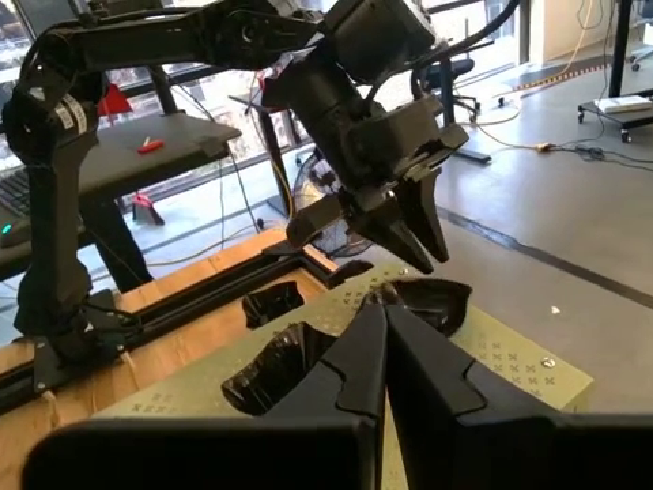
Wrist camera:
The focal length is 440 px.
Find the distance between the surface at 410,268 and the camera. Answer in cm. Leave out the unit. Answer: 44.8
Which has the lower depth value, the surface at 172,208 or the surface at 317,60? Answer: surface at 317,60
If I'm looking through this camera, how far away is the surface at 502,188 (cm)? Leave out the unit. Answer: 277.9
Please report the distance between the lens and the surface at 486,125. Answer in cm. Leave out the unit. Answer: 377.1
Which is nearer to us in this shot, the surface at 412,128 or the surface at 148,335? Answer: surface at 412,128
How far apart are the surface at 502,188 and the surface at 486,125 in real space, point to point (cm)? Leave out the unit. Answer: 122.7
